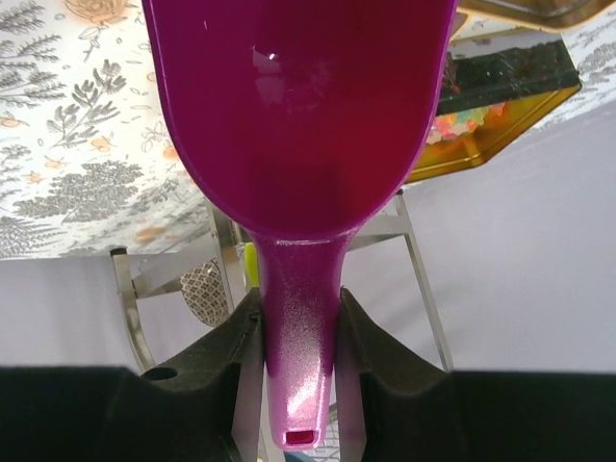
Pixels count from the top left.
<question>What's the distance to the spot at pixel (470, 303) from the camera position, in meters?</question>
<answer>0.680</answer>
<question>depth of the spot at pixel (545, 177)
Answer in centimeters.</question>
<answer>61.6</answer>
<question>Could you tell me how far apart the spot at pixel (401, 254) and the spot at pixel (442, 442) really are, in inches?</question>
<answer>28.9</answer>
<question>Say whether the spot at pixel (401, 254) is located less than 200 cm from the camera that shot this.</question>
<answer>Yes.</answer>
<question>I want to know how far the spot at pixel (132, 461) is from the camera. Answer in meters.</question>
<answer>0.039</answer>
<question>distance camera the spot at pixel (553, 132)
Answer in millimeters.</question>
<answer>608</answer>
